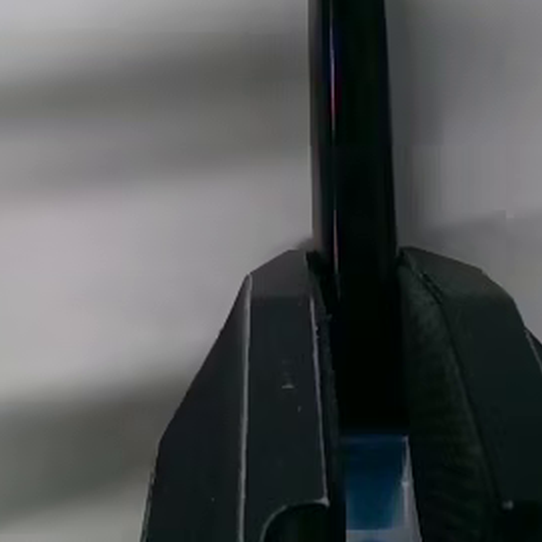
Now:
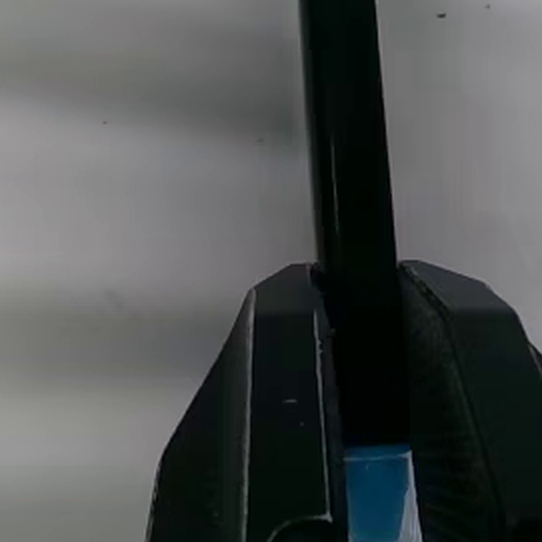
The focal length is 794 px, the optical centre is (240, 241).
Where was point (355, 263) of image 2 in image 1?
on the gripper
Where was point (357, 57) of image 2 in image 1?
moved
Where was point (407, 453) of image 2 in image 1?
on the gripper
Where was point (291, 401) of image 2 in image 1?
on the gripper
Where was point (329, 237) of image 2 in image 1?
on the gripper
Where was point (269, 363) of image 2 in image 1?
on the gripper
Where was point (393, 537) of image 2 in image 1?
on the gripper
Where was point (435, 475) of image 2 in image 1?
on the gripper
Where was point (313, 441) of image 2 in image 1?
on the gripper
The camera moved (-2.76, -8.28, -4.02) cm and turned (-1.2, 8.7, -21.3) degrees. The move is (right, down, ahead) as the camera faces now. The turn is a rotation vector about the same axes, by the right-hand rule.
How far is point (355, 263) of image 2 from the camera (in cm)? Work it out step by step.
Same point in image 1: it moves with the camera, so can't triangulate
Depth by eye ≈ 9.3 cm
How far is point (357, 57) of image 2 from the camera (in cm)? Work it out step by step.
Same point in image 1: it moved, so can't triangulate
Depth by eye ≈ 9.8 cm
